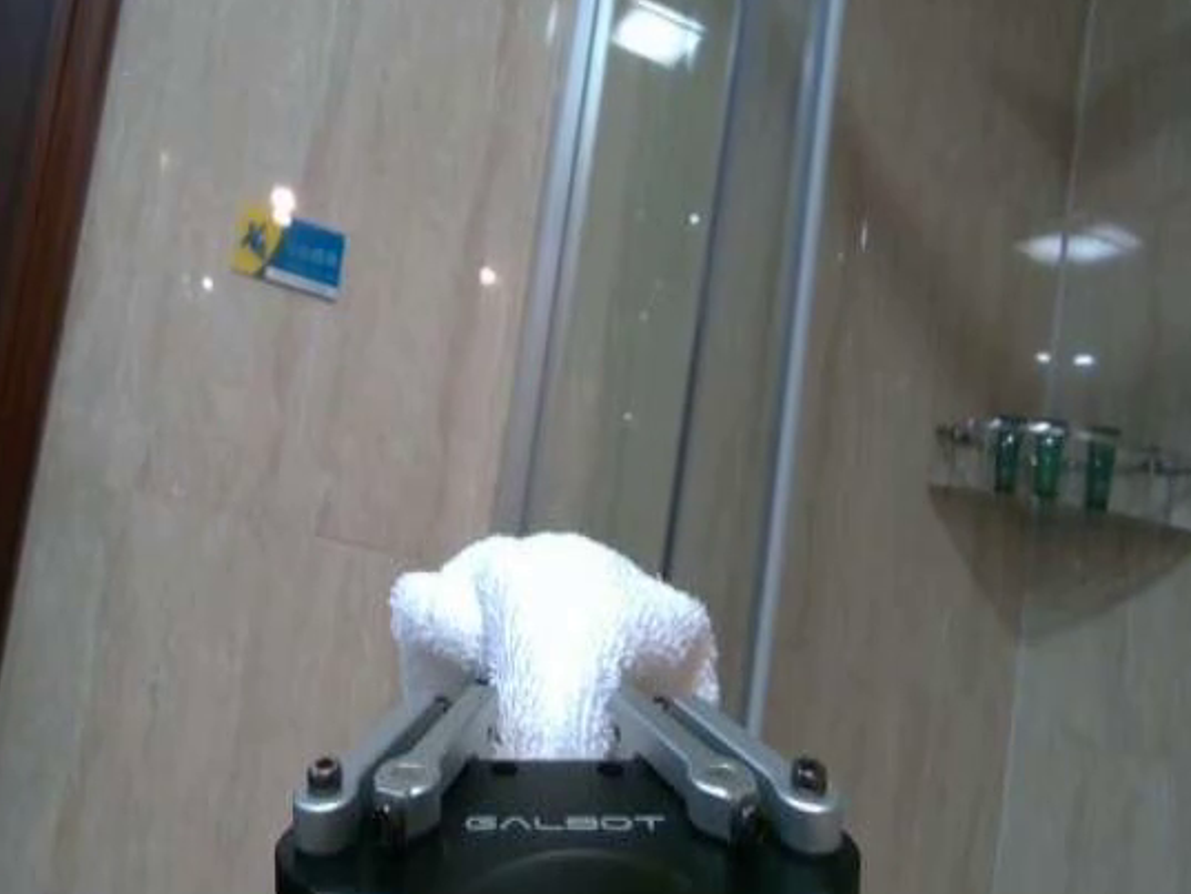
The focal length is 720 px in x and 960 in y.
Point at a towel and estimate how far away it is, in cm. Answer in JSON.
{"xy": [548, 617], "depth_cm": 18.2}
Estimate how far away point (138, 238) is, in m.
0.803
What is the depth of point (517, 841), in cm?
12.4
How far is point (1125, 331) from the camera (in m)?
1.056
